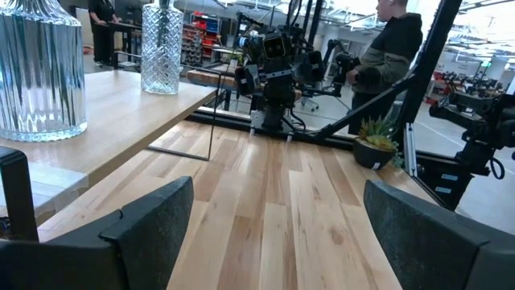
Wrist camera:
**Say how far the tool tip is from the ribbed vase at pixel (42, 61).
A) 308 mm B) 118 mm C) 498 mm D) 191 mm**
D

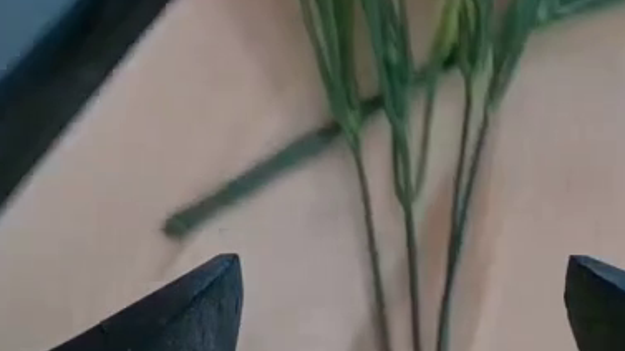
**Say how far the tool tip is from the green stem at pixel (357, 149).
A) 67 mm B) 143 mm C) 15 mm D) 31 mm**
A

